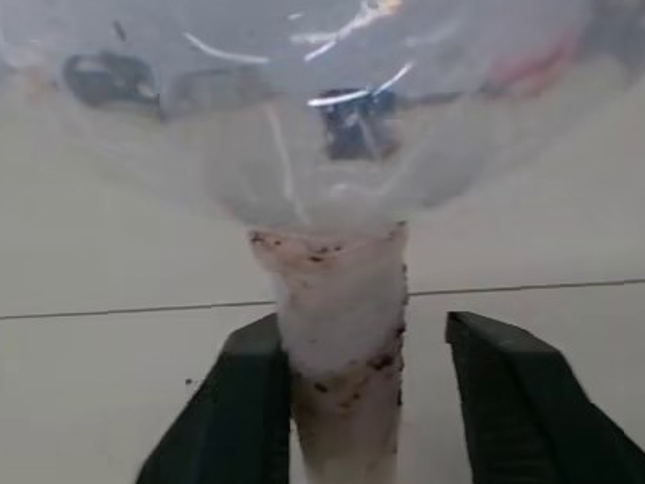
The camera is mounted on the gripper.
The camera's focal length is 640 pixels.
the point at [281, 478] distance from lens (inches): 2.8
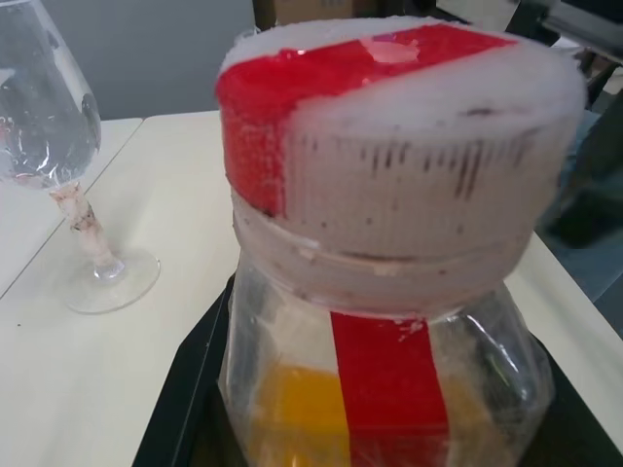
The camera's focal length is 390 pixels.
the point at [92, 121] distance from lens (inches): 9.0
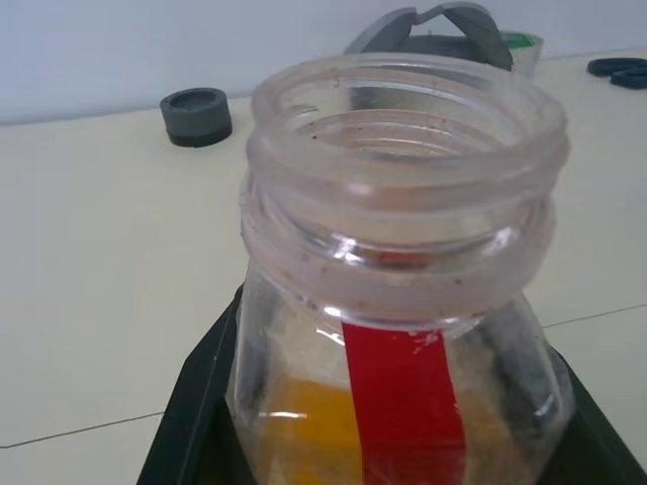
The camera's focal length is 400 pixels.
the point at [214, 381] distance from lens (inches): 2.6
